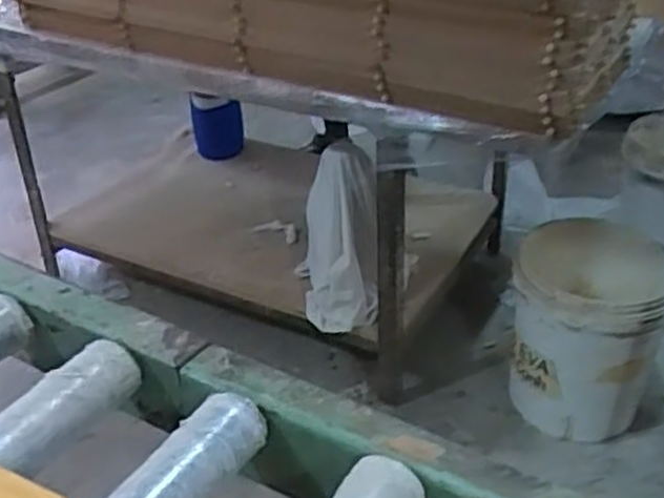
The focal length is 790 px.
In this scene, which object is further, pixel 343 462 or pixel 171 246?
pixel 171 246

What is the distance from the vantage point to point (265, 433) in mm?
691

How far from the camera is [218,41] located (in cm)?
139.9

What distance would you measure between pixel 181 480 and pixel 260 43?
0.898 metres

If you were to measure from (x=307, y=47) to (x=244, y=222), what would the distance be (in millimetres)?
856

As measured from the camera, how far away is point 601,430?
1596 millimetres

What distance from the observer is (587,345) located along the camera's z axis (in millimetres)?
1477

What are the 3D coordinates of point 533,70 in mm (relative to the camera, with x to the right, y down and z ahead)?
(283, -251, 1115)

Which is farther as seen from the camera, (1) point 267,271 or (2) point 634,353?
(1) point 267,271

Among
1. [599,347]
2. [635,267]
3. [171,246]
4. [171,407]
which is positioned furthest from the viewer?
[171,246]

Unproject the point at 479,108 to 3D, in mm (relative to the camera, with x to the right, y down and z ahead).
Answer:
(223, -212, 1196)

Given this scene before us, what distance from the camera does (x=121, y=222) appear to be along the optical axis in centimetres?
216.6

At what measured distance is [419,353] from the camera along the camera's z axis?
182.2 cm

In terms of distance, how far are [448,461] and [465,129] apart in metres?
0.727

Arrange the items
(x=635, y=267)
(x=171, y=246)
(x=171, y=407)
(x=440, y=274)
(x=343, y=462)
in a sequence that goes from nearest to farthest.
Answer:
(x=343, y=462) < (x=171, y=407) < (x=635, y=267) < (x=440, y=274) < (x=171, y=246)

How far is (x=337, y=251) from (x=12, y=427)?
105.0 cm

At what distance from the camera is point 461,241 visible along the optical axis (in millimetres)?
1930

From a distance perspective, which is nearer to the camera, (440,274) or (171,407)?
(171,407)

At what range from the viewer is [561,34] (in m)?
1.084

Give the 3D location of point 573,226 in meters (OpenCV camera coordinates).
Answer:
(0.505, -0.047, 1.658)

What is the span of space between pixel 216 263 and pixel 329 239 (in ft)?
1.279

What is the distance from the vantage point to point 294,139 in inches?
108.78

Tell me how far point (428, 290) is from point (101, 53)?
0.867m
